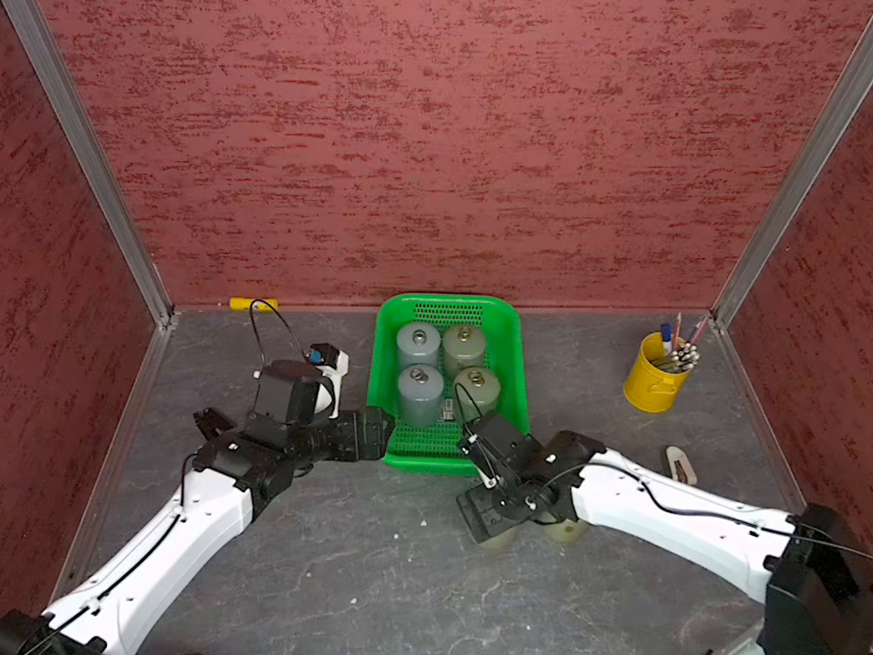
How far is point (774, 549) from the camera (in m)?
0.458
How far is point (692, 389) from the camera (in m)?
1.110
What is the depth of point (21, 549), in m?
0.833
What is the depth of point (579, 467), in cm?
58.0
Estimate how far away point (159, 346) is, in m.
1.222
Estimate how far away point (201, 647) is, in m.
0.819
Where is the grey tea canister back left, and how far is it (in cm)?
(417, 343), 105.9 cm
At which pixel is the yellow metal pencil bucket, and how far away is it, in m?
(649, 387), 1.018 m
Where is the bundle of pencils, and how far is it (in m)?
(678, 355), 0.941 m
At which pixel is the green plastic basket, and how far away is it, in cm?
(498, 317), 111.1 cm
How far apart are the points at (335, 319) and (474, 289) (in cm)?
29.7
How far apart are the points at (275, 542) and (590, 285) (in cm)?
79.7
